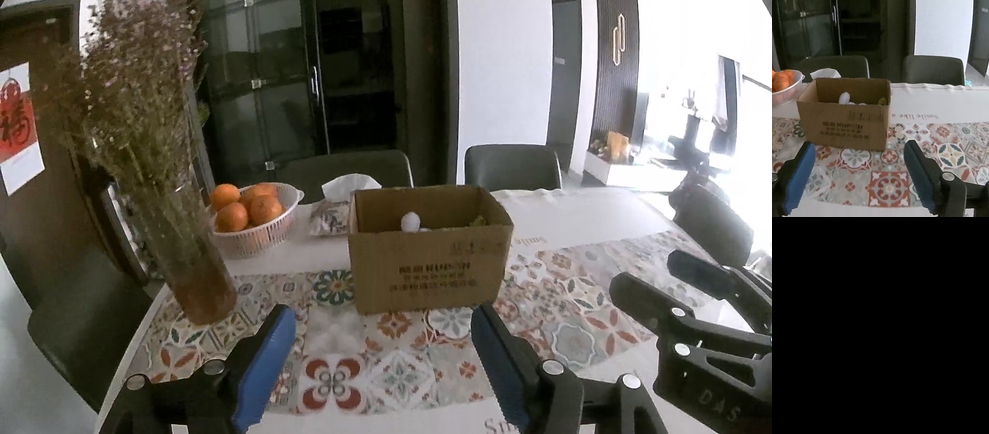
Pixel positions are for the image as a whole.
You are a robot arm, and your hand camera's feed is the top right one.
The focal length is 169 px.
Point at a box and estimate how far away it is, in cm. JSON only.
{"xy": [844, 124], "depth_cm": 41.1}
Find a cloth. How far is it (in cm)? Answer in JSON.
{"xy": [888, 184], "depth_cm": 35.8}
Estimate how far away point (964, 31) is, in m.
1.302
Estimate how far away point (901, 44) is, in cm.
169.2
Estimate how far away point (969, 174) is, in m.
0.342
